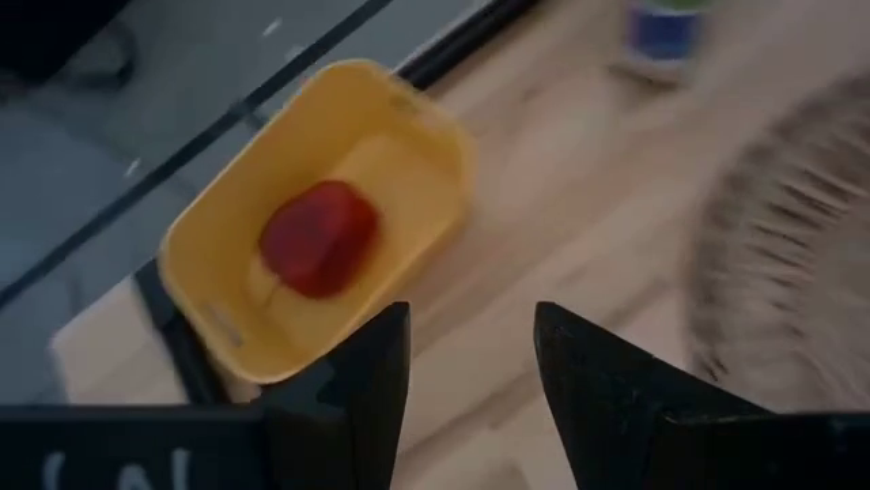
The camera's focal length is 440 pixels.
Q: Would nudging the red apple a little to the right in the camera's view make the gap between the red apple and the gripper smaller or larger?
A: Smaller.
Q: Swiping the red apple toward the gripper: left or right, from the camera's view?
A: Right.
